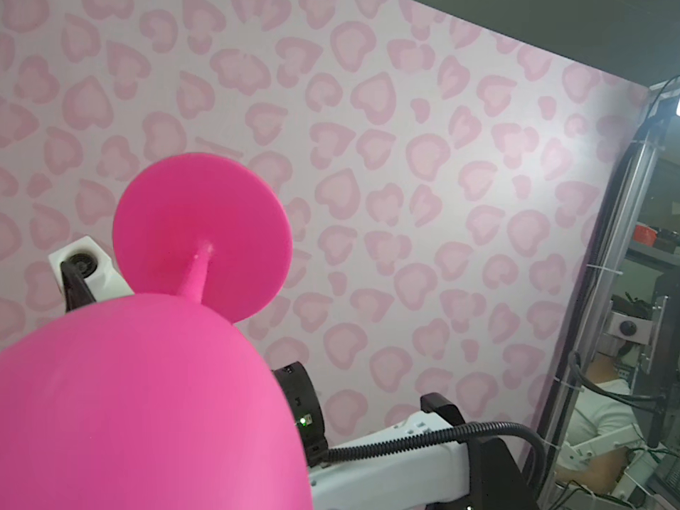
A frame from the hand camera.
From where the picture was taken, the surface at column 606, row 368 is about 804 millimetres away.
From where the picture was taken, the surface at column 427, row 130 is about 786 millimetres away.
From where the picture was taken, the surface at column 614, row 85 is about 813 millimetres away.
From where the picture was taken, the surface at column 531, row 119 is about 804 millimetres away.
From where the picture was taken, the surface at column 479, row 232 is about 805 millimetres away.
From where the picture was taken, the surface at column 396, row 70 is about 774 millimetres away.
